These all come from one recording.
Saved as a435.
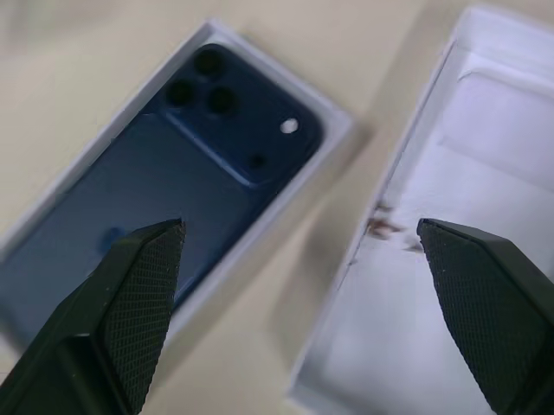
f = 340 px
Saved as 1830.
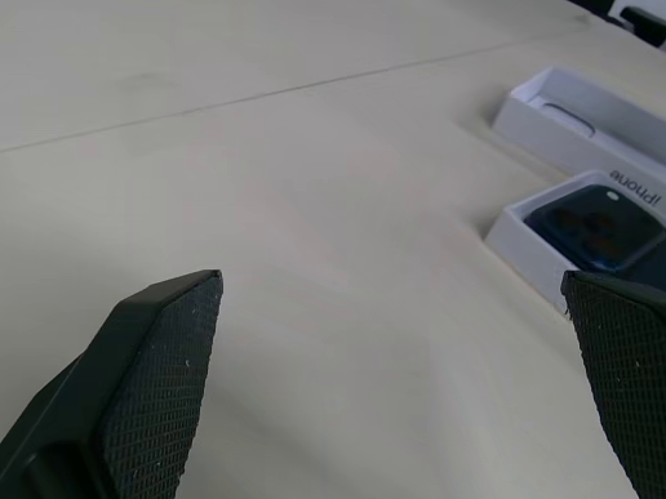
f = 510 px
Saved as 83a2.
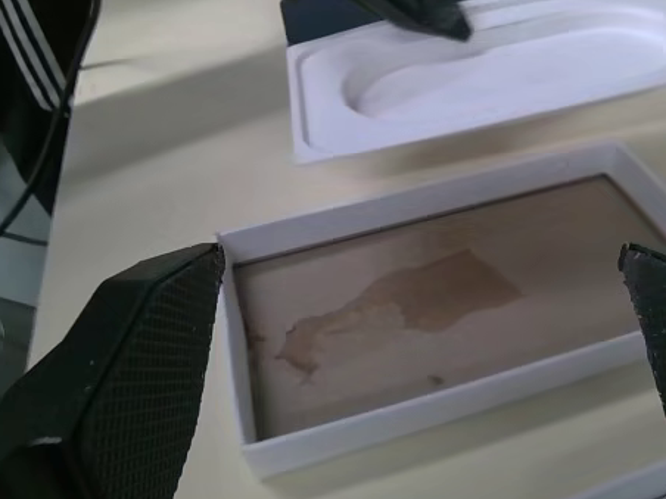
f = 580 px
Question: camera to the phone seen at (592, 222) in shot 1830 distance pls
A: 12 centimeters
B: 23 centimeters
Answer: B: 23 centimeters

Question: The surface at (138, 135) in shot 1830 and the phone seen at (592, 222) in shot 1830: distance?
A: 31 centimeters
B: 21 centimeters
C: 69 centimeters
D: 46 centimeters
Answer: B: 21 centimeters

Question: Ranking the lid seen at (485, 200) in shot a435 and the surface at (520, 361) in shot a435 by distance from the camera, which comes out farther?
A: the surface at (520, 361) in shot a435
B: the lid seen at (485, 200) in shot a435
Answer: B: the lid seen at (485, 200) in shot a435

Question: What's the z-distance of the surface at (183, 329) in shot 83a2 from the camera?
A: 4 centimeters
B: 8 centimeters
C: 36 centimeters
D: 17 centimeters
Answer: B: 8 centimeters

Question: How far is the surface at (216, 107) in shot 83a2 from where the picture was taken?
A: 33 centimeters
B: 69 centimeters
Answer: A: 33 centimeters

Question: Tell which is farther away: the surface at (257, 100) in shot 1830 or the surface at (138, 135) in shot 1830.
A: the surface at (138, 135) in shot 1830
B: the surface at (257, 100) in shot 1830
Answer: B: the surface at (257, 100) in shot 1830

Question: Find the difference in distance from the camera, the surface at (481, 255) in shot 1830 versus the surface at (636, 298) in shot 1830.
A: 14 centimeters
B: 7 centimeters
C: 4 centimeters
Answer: A: 14 centimeters

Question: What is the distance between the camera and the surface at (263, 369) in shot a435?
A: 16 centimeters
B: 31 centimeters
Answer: A: 16 centimeters

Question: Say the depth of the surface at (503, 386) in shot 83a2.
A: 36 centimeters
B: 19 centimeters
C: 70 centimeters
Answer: B: 19 centimeters

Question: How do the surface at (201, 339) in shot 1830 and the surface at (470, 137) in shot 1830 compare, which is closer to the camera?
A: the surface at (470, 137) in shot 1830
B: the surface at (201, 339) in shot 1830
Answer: B: the surface at (201, 339) in shot 1830

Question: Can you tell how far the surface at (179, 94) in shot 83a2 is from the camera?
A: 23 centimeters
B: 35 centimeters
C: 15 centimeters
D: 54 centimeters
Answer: B: 35 centimeters

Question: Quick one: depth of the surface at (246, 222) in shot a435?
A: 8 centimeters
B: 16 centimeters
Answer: B: 16 centimeters

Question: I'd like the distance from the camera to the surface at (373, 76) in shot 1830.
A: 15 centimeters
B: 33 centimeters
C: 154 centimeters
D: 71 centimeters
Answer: B: 33 centimeters

